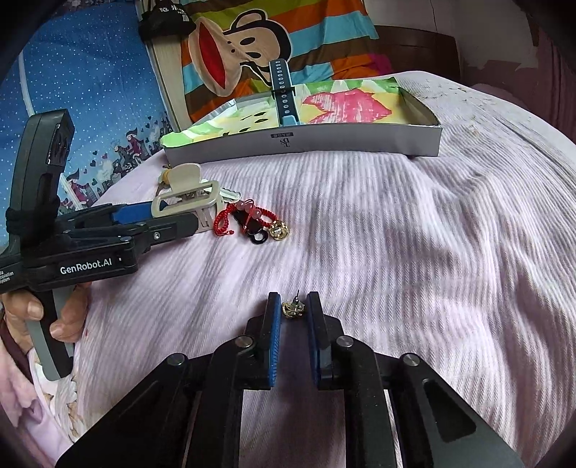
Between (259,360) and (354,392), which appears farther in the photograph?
(259,360)

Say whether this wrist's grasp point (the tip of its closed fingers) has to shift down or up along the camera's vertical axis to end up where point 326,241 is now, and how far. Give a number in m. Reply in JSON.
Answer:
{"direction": "up", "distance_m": 0.037}

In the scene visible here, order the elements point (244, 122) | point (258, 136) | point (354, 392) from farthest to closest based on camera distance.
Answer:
point (244, 122)
point (258, 136)
point (354, 392)

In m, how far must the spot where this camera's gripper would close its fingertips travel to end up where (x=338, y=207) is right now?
0.072

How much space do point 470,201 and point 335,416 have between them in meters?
0.148

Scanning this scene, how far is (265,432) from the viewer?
0.228 ft

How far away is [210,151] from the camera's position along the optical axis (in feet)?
0.770

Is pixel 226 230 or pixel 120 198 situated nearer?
pixel 226 230

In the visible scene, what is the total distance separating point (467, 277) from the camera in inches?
3.55

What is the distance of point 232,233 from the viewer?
0.535ft

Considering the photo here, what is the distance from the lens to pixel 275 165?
0.203 m

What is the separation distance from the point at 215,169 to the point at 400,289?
0.710 feet

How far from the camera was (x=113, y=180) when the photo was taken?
2.234ft

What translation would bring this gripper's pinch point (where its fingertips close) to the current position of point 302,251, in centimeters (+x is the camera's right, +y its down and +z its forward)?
(0.8, -3.1, 1.1)

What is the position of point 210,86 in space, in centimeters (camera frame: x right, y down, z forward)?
(-49.0, -96.6, 105.6)

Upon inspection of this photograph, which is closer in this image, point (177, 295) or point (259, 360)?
point (259, 360)

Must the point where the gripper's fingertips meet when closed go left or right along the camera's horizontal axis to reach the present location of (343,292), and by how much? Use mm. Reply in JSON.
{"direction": "right", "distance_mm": 28}

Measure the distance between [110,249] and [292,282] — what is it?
0.349ft

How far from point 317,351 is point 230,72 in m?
1.458

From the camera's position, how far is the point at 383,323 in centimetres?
9.7

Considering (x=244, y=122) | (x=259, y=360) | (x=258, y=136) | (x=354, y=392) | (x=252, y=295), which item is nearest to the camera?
(x=354, y=392)

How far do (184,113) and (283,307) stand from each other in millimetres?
1499

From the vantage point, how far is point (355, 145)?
19.0 cm

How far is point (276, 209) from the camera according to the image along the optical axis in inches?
6.70

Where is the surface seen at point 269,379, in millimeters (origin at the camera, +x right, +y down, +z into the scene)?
(-7, 46, 64)

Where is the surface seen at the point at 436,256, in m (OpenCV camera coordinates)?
(0.083, 0.007, 0.105)

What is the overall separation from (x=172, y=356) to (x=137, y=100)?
3.948 ft
